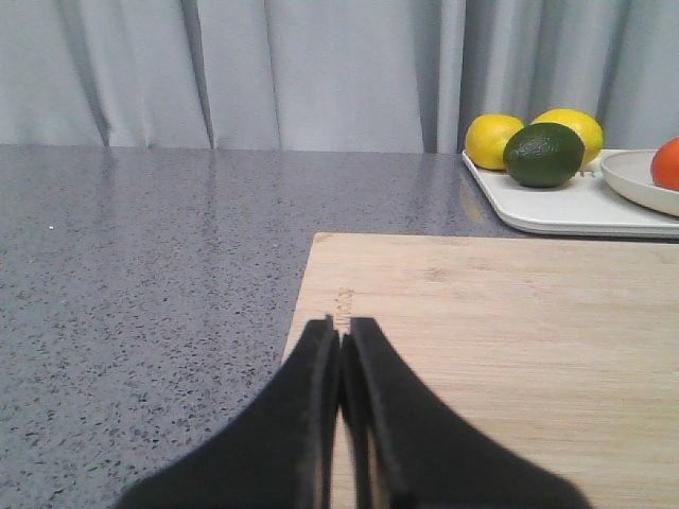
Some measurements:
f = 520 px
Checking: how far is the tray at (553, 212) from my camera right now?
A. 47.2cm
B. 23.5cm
A

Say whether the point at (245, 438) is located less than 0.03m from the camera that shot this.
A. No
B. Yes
A

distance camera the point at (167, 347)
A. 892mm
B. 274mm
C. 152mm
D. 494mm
B

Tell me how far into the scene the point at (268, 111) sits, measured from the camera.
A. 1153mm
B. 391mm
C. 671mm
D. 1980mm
C

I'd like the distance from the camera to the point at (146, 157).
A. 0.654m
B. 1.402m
A

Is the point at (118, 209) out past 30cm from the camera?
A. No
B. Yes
B

